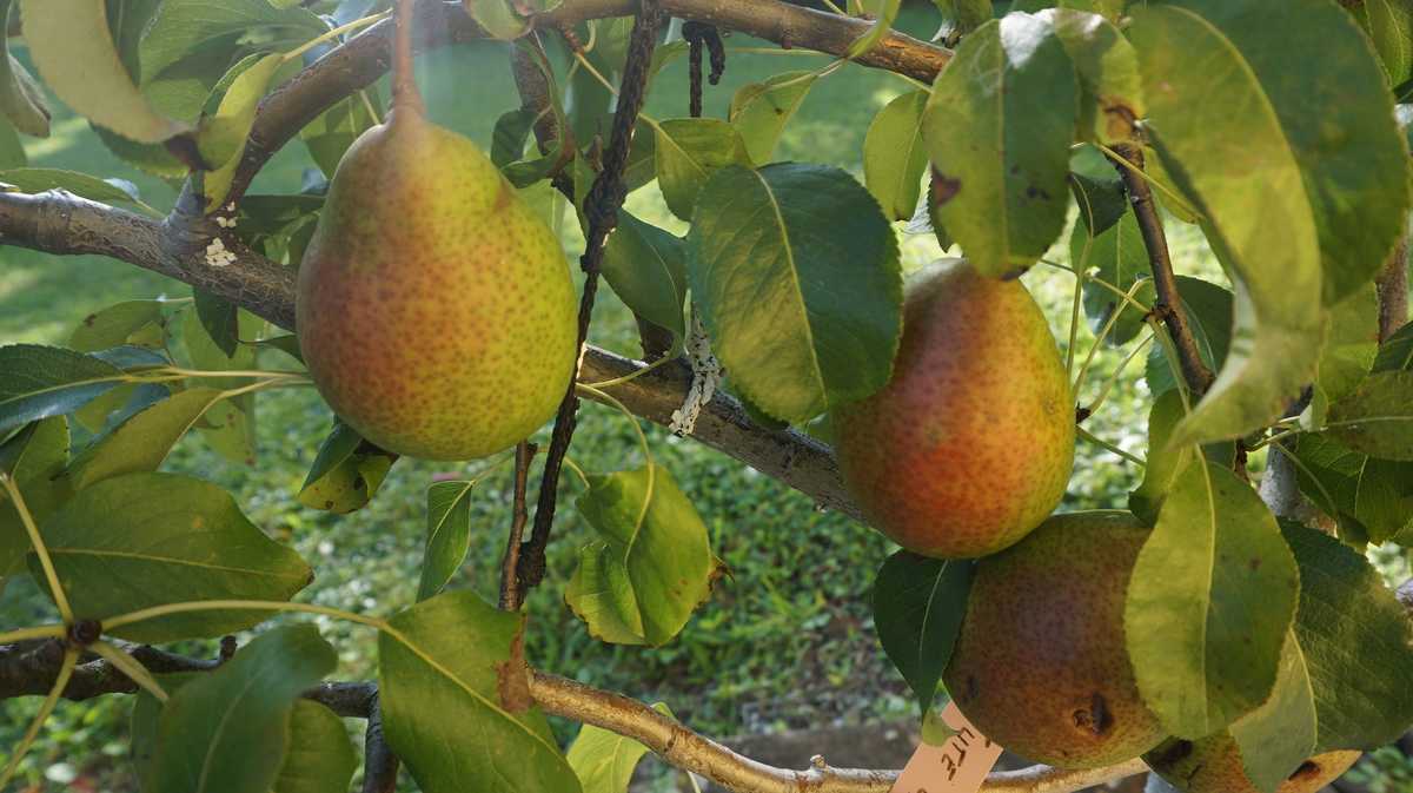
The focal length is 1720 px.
Operator: What's the camera's distance to the shaded leaf near 165,556?
Robot: 18.5 inches
Operator: What's the depth to the red-blushed pear near 961,420?
Robot: 18.5 inches
Operator: the camera and the spot at 439,387 less than 20 inches apart?
Robot: Yep
Operator: Please identify which of the spot at 455,260 and the spot at 1360,635 is nearest the camera.
Robot: The spot at 455,260
Operator: how about the spot at 860,361, is it farther than 7.6 inches from the camera
Robot: Yep
